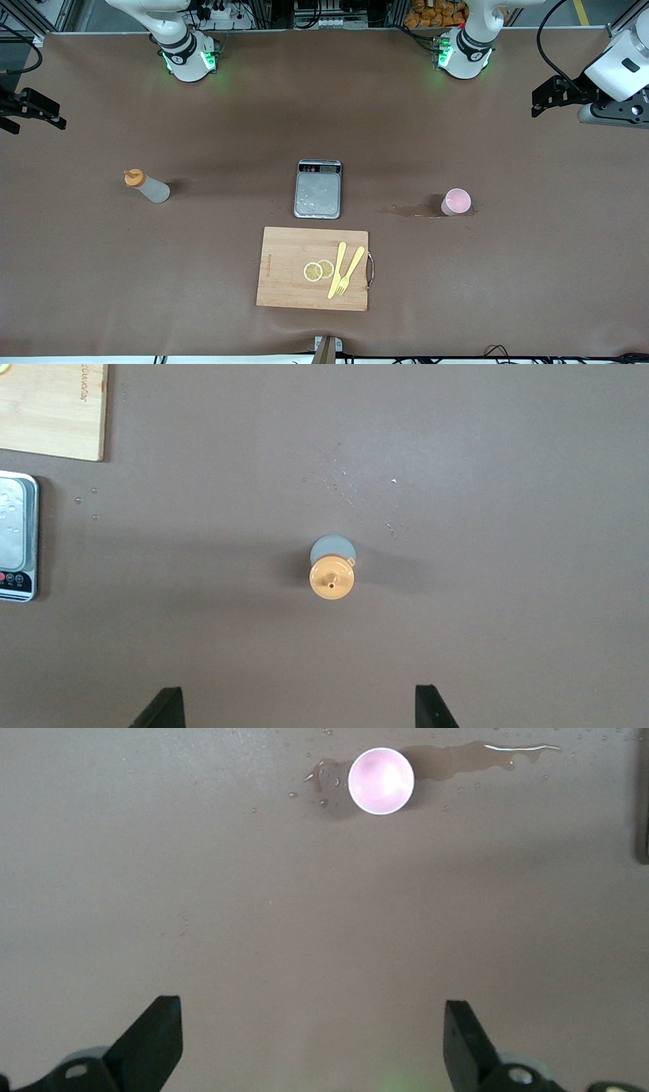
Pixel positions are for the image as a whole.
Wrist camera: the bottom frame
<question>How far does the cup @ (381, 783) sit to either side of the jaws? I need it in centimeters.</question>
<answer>right: 5.9 cm</answer>
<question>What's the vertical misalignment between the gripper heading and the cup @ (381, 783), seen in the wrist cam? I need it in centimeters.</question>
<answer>up: 11.9 cm</answer>
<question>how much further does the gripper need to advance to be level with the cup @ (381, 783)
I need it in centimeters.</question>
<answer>roughly 40.4 cm</answer>
